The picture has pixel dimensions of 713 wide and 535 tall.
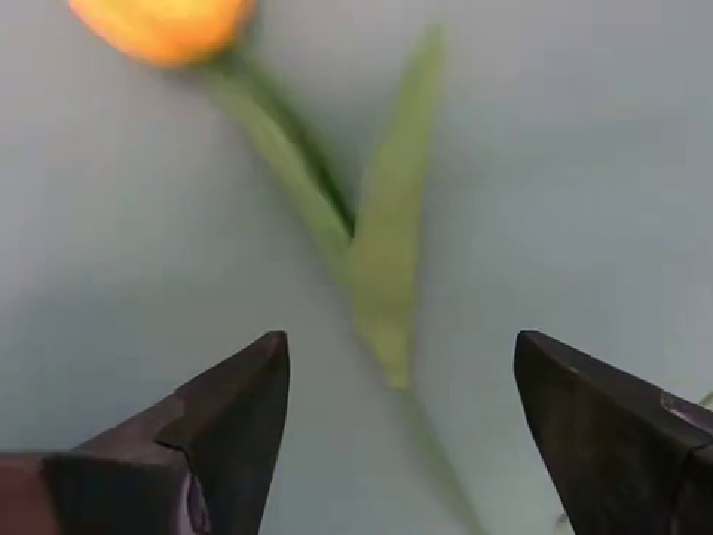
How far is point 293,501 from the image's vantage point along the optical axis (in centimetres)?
18.3

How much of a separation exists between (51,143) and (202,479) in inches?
4.09

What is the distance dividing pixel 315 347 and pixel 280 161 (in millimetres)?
63

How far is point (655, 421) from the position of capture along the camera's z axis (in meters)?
0.06

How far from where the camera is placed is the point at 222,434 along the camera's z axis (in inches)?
2.64

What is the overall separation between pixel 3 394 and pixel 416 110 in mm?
150

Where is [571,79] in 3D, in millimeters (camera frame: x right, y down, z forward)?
(61, -54, 137)

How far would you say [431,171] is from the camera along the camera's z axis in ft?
0.47

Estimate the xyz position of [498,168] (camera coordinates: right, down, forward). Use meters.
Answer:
(0.043, -0.030, 0.146)

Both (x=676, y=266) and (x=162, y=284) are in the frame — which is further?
(x=676, y=266)

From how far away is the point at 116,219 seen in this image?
133mm

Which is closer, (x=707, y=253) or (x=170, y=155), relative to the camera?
(x=170, y=155)

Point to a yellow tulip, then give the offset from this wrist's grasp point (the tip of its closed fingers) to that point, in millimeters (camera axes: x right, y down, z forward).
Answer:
[164,23], offset (-55, -76, 0)

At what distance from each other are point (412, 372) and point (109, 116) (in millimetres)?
121

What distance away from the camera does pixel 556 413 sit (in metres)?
0.09

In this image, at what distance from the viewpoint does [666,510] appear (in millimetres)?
61

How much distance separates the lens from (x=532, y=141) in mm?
145

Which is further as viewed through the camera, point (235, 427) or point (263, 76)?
point (263, 76)
